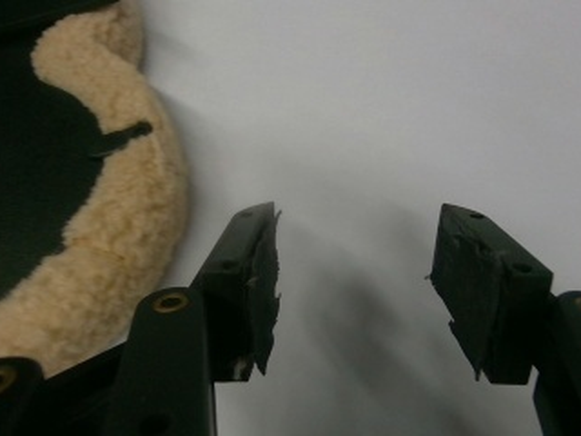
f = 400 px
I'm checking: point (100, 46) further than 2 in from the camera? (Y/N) Y.
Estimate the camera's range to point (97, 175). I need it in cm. 12.7 cm.
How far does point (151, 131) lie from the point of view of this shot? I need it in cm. 12.6 cm.
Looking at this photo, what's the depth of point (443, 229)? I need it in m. 0.095 m.
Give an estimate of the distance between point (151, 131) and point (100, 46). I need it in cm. 4.7 cm.
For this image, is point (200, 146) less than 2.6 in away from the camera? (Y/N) N.
